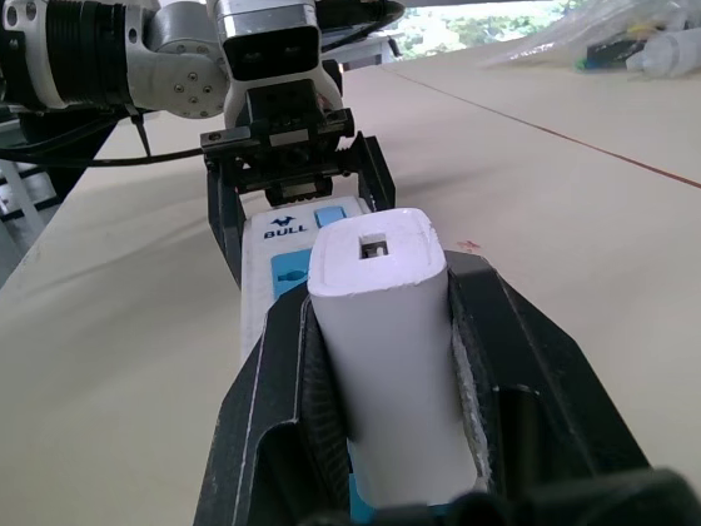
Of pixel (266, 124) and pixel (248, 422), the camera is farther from pixel (266, 124).
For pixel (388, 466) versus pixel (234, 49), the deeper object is pixel (234, 49).
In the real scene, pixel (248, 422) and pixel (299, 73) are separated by 0.198 m, point to point.
